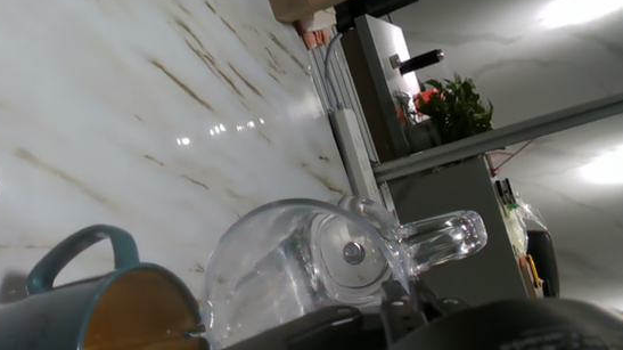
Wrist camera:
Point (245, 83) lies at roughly 62.6 cm from the camera.
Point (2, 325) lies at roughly 22.6 cm from the camera.
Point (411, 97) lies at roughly 254.3 cm from the camera.
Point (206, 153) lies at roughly 50.4 cm from the camera.
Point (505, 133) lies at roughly 87.4 cm from the camera.
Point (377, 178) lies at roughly 96.3 cm from the camera.
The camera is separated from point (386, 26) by 254.6 cm.
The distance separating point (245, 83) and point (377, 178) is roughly 41.2 cm.
